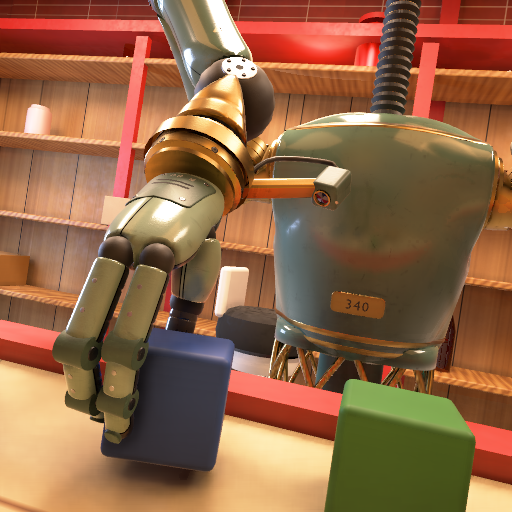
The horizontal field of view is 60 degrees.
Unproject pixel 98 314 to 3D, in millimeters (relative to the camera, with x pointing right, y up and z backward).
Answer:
(-61, -23, -174)

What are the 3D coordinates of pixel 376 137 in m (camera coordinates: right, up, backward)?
(0.132, 0.130, -0.490)

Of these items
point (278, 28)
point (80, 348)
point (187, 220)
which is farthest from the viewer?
point (278, 28)

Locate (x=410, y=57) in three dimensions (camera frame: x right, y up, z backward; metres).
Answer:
(0.196, 0.251, -0.565)

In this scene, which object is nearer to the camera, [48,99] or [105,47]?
[105,47]

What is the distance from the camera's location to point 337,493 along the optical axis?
171 mm

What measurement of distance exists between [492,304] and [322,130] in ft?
8.00

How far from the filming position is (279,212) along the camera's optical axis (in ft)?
1.83

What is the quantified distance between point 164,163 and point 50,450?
153mm

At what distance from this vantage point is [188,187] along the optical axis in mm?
225

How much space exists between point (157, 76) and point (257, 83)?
9.655 ft

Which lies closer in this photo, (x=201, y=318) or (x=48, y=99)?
(x=201, y=318)

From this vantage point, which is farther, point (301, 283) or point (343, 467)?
point (301, 283)

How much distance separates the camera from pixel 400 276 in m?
0.49

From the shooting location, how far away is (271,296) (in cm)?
287.8

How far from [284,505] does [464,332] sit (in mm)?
2705

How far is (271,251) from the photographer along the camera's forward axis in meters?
2.52

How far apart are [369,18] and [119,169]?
170.8 centimetres

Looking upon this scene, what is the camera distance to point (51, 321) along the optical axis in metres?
3.27

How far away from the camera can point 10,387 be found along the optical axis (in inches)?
10.77

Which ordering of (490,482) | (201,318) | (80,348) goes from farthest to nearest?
(201,318), (490,482), (80,348)

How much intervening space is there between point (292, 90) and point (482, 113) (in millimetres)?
1137

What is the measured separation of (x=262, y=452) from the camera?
235 millimetres
